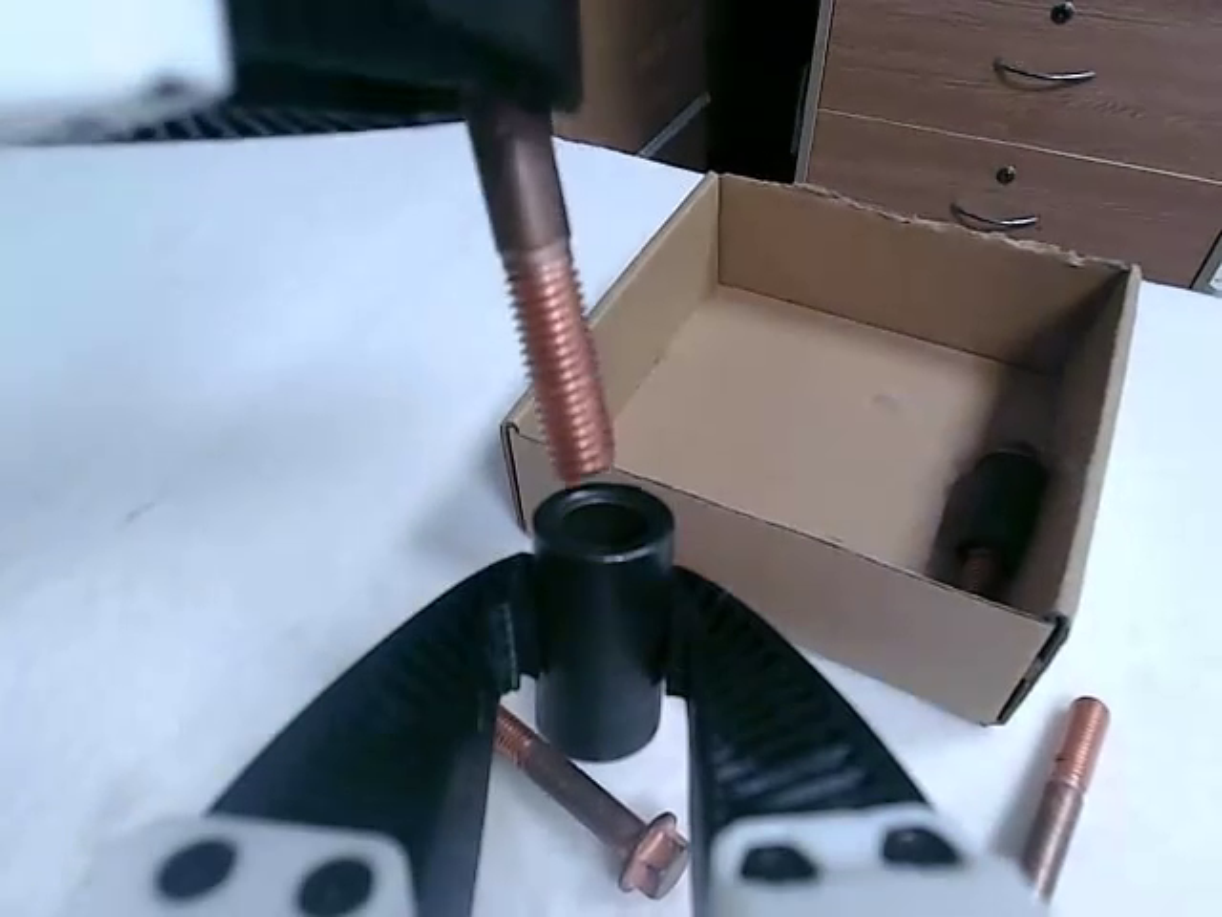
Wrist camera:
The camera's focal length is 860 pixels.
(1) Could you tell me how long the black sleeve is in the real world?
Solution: about 0.043 metres
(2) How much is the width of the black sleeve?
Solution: about 0.019 metres
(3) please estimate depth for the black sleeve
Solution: about 0.119 metres
